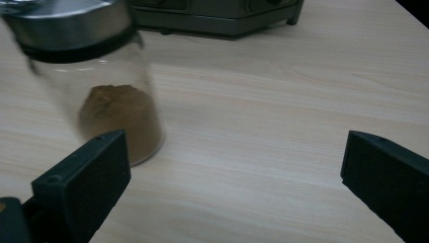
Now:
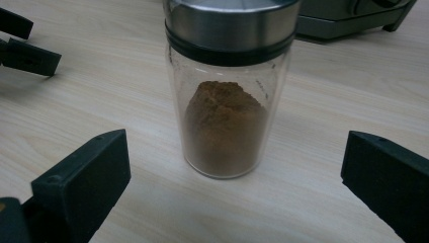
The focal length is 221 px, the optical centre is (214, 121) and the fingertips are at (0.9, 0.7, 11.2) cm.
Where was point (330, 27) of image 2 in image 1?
[233, 25]
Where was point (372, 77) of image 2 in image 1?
[271, 64]
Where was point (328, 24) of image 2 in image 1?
[231, 22]
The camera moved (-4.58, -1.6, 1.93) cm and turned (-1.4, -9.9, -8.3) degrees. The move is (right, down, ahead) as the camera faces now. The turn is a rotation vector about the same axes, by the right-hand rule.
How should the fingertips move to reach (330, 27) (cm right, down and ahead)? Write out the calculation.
In image 1: (233, 25)
Lens distortion: small
With the camera's turn undone = (233, 25) rotated by (1.4, 9.9, 8.3) degrees = (288, 22)
Parallax in x = 288 - 330 = -42 px
Pixels from centre = 288 - 214 = 74 px
Depth = (focal length * move right - pixels from centre * move ahead) / parallax = (221 * (-4.58) - 74 * 1.93) / (-42) = (-1012.18 - 142.82) / (-42) = -1155 / (-42) = 27.5 cm
Right of the camera ~ 14.7 cm
Down from the camera ~ -11.7 cm
From the fingertips = (right, down, depth) - fingertips = (14.7, -11.7, 27.5) - (0.9, 0.7, 11.2) = (13.8, -12.4, 16.3) cm
Between the fingers? no
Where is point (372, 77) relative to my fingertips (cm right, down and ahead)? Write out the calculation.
In image 1: (271, 64)
Lens distortion: small
With the camera's turn undone = (271, 64) rotated by (1.4, 9.9, 8.3) degrees = (323, 67)
Parallax in x = 323 - 372 = -49 px
Pixels from centre = 323 - 214 = 109 px
Depth = (focal length * move right - pixels from centre * move ahead) / parallax = (221 * (-4.58) - 109 * 1.93) / (-49) = (-1012.18 - 210.37) / (-49) = -1222.55 / (-49) = 24.9 cm
Right of the camera ~ 18.1 cm
Down from the camera ~ -5.0 cm
From the fingertips = (right, down, depth) - fingertips = (18.1, -5.0, 24.9) - (0.9, 0.7, 11.2) = (17.2, -5.7, 13.7) cm
Between the fingers? no
